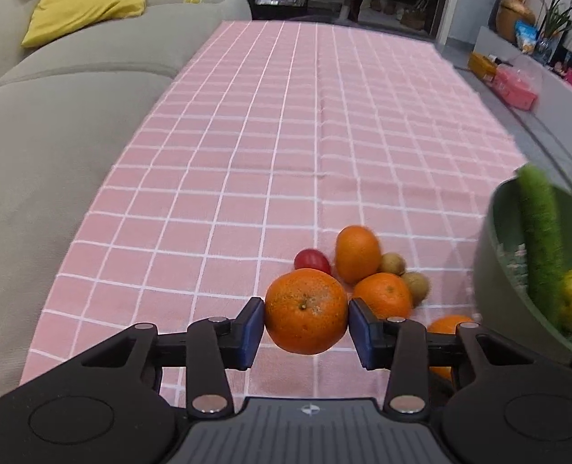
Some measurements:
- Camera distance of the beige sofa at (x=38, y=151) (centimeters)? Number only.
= 37.6
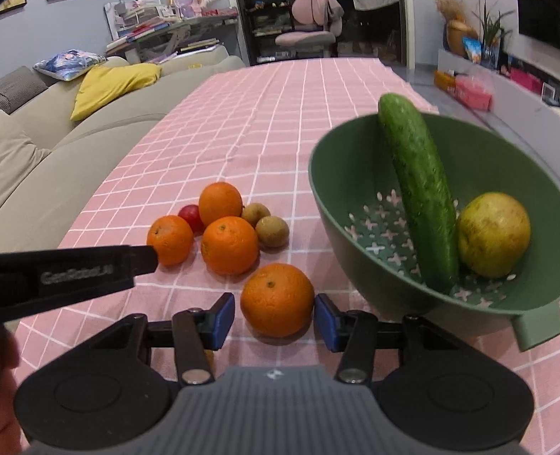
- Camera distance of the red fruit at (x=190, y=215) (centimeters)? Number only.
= 23.3
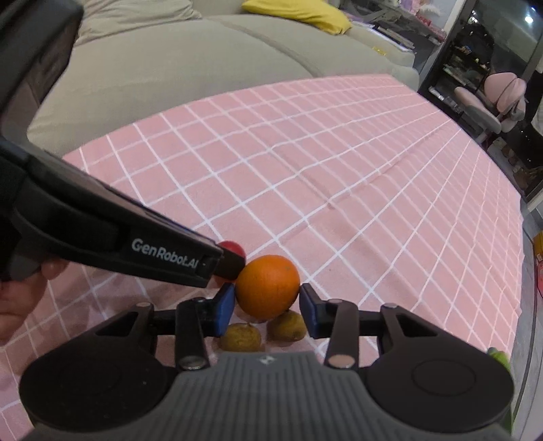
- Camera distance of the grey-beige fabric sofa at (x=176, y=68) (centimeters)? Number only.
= 37.9
